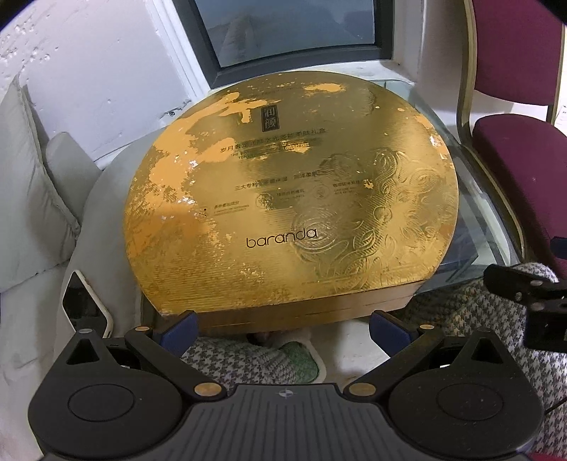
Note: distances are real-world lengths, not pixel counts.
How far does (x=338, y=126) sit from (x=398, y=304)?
0.640 ft

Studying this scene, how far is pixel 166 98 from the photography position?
0.466 m

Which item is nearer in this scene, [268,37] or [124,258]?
[124,258]

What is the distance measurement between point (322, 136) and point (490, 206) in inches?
11.92

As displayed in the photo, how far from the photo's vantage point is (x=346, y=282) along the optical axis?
7.71 inches

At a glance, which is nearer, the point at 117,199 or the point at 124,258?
the point at 124,258

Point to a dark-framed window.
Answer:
(291,32)

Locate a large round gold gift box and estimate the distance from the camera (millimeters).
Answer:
(291, 198), 233 millimeters

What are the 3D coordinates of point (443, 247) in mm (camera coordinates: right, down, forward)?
(129, -2, 191)

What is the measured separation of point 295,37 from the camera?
0.490m

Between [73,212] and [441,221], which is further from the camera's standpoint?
[73,212]

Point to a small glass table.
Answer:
[471,227]

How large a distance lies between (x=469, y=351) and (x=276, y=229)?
177mm

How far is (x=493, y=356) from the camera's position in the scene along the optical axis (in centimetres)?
6.5

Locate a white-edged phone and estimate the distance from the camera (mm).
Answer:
(86, 304), 316 mm

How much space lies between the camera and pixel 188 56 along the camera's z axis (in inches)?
17.90

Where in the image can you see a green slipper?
(293, 361)

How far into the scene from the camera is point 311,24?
0.458m

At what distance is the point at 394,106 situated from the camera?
266 mm

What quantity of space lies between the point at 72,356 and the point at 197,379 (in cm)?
4.9

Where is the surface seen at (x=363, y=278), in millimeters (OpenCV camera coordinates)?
(58, 22, 195)

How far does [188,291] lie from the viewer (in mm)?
214
